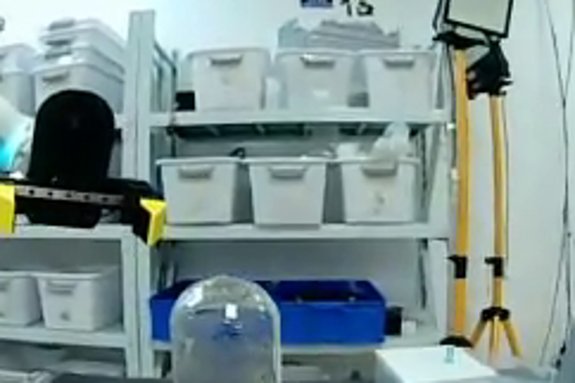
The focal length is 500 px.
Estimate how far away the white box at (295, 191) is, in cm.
172.5
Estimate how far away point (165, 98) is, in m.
2.03
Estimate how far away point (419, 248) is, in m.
2.24
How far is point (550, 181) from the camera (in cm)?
219.5
